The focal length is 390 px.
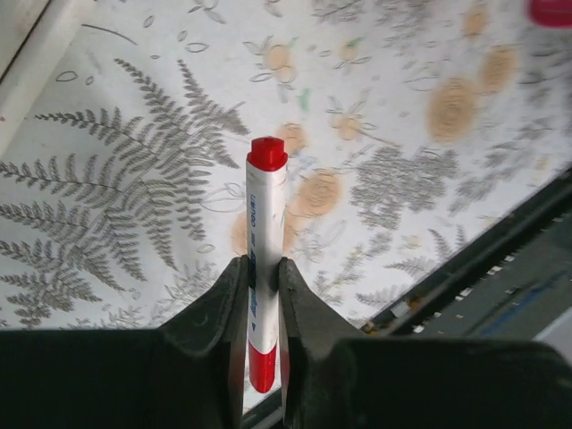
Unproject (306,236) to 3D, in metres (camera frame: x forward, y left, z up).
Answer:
(0.243, -0.012, -0.014)

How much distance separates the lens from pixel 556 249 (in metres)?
0.355

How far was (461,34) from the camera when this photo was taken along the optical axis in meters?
0.239

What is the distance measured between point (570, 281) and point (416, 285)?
0.193 metres

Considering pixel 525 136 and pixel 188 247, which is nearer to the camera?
pixel 188 247

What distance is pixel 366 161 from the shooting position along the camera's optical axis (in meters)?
0.242

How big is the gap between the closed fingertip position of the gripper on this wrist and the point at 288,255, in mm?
94

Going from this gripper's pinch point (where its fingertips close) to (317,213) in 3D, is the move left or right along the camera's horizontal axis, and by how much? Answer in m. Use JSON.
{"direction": "right", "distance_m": 0.029}

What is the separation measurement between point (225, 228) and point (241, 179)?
0.030 metres

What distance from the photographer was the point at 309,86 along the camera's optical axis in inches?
8.29

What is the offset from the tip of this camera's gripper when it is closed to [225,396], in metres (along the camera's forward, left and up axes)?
(-0.083, 0.001, -0.011)

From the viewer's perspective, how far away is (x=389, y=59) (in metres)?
0.224

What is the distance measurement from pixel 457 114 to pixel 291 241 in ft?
0.454

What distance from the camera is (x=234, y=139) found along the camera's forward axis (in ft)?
0.668

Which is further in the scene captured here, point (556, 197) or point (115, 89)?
point (556, 197)

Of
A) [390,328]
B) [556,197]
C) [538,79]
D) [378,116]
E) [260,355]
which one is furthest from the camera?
[556,197]

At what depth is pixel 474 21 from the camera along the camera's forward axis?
23.9 cm

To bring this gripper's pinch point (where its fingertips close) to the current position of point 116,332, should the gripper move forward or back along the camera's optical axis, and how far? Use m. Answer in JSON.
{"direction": "back", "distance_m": 0.115}

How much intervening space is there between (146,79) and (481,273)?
299 mm

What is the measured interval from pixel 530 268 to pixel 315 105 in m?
0.266

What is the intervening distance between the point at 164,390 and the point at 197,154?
168mm

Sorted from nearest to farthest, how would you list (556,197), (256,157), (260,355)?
(256,157) → (260,355) → (556,197)

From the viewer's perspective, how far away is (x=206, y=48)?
183 mm

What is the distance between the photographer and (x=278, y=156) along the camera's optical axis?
12.2 centimetres

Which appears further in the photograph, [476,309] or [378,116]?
[476,309]

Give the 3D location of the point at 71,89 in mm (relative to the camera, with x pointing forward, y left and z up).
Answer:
(166, 96, 55)

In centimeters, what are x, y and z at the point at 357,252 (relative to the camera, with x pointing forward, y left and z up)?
(26.4, -4.9, -2.6)
